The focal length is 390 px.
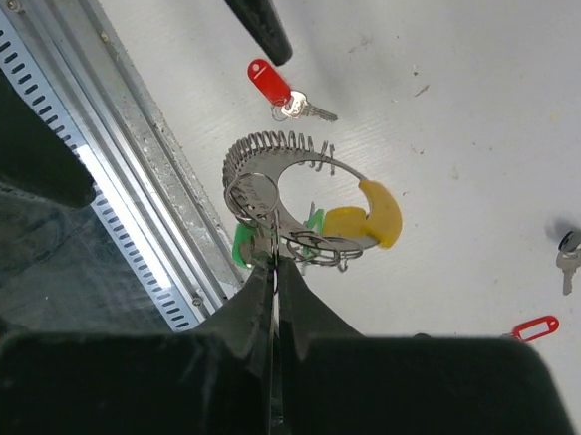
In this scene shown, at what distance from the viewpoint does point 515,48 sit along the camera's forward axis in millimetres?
333

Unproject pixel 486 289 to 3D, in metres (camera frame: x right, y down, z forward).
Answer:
(0.210, 0.077, 0.418)

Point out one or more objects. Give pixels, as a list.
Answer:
- green tag [243, 244]
- keyring [259, 157]
- yellow tag [371, 215]

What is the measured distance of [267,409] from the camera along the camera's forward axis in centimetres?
6.4

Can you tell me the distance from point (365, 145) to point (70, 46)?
0.298 m

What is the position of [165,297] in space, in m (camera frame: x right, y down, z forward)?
(-0.148, 0.095, 0.457)

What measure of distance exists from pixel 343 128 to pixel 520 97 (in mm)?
158

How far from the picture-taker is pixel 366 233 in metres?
0.178

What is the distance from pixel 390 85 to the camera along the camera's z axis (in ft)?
1.152

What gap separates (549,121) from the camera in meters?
0.352

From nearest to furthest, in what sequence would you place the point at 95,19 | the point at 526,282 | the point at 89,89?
the point at 95,19 → the point at 89,89 → the point at 526,282

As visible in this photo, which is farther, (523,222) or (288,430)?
(523,222)

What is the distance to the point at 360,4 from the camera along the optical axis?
329 millimetres

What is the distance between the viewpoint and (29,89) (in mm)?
379

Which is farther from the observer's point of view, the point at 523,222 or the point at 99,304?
the point at 99,304

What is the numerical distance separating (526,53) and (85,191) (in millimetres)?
369

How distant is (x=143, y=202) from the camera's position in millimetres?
414

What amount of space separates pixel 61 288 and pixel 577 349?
1.981 ft
